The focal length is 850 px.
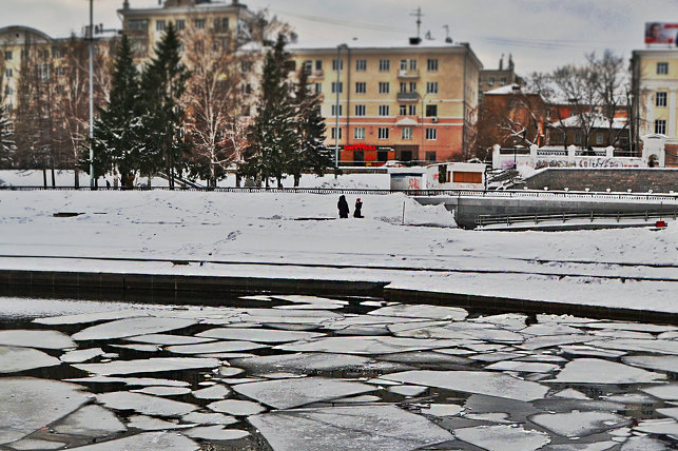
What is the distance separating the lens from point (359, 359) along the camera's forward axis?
1204cm

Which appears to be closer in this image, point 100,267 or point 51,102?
point 100,267

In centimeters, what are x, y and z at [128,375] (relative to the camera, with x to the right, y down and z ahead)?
(-273, 196, 1111)

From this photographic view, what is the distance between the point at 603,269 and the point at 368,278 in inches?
237

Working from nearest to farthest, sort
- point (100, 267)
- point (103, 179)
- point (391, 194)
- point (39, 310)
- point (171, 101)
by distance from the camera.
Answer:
point (39, 310) < point (100, 267) < point (391, 194) < point (171, 101) < point (103, 179)

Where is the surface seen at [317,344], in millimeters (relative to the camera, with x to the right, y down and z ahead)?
(-328, 1882, 13394)

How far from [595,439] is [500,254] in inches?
678

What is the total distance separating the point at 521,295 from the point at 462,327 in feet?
11.7

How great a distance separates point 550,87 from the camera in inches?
3155

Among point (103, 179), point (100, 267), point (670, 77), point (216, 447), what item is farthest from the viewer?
point (670, 77)

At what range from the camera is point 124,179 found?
42938 mm

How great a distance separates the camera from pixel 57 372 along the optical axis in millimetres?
11343

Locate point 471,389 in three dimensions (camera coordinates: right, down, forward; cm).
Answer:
(161, 199, 1010)

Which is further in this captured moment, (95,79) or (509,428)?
(95,79)

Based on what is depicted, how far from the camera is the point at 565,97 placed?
7996 centimetres

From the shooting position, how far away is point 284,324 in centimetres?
1560

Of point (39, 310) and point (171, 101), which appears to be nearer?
point (39, 310)

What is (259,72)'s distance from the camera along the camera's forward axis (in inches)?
2691

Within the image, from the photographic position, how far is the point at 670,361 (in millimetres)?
11844

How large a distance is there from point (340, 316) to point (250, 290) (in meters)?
4.62

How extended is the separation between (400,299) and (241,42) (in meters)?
61.0

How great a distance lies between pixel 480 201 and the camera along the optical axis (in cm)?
3334

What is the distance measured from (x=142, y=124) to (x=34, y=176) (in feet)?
61.4
